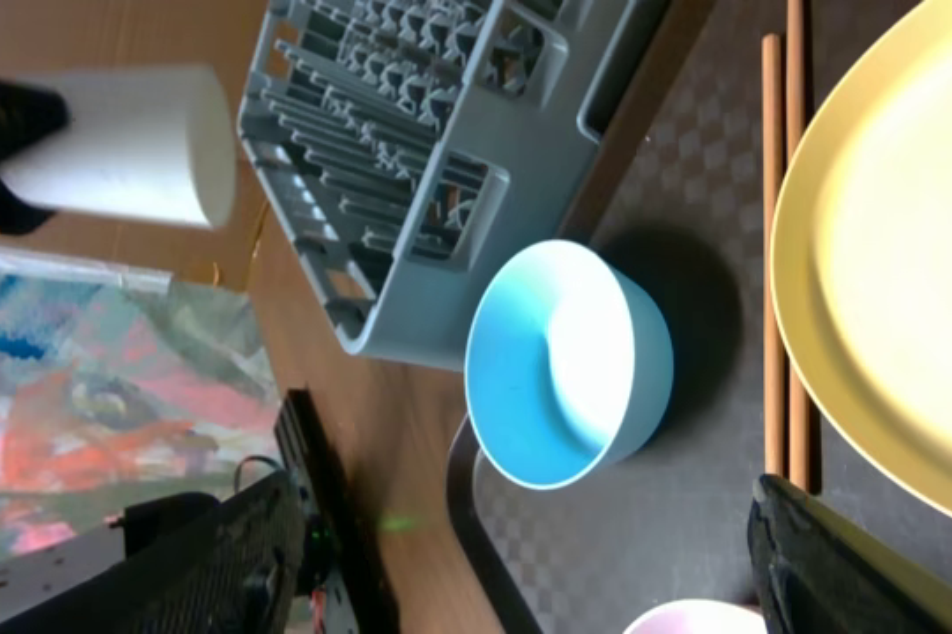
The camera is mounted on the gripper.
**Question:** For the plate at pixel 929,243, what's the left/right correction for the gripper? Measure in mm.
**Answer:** 142 mm to the right.

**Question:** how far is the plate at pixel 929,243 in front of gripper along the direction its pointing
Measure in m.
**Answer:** 0.119 m.

